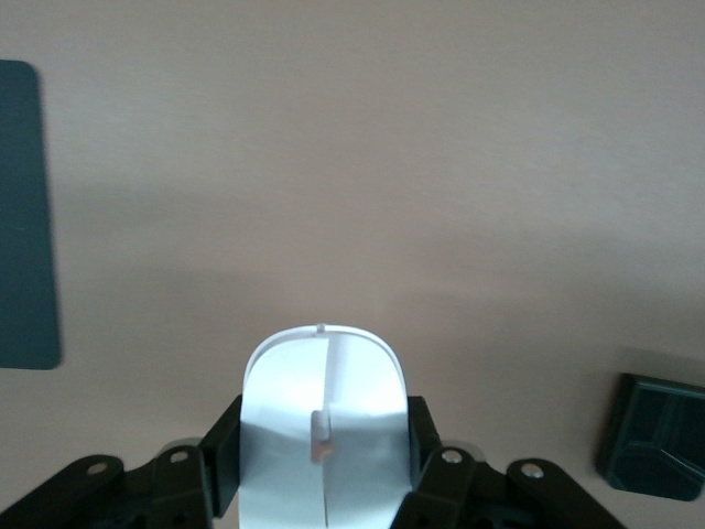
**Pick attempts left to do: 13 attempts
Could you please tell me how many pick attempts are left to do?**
There are 13 attempts left to do.

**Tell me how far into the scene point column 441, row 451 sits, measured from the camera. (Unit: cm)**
11.7 centimeters

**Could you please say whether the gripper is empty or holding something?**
Holding something

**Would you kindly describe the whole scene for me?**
A white computer mouse sits between two black gripper fingers at the bottom of the view, above a plain beige surface. A flat, dark teal shape with rounded corners is partly visible on the left, and a dark, squarish object is partly visible at the lower right.

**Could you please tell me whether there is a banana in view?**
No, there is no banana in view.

